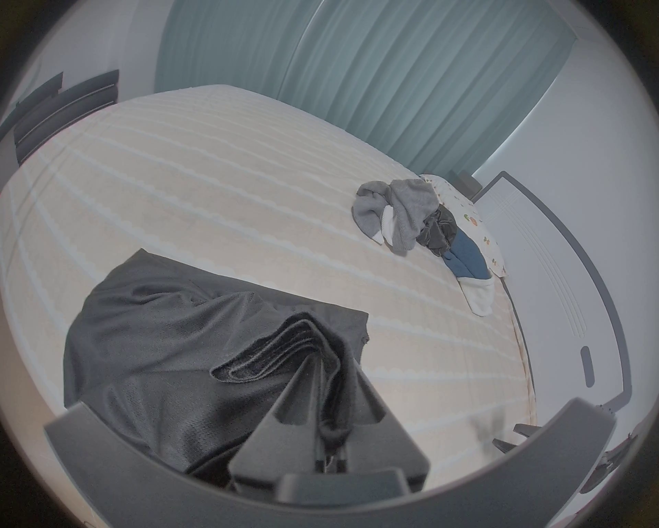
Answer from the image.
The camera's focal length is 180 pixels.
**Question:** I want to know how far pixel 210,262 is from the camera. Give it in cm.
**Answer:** Roughly 19.4 centimetres.

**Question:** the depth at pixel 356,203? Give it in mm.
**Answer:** Roughly 372 millimetres.

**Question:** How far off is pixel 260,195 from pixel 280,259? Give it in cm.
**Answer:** Roughly 14.0 centimetres.

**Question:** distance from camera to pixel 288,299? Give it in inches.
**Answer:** Roughly 7.9 inches.

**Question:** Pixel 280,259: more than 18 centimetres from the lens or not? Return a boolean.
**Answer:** True

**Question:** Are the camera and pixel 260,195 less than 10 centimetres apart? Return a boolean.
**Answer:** False

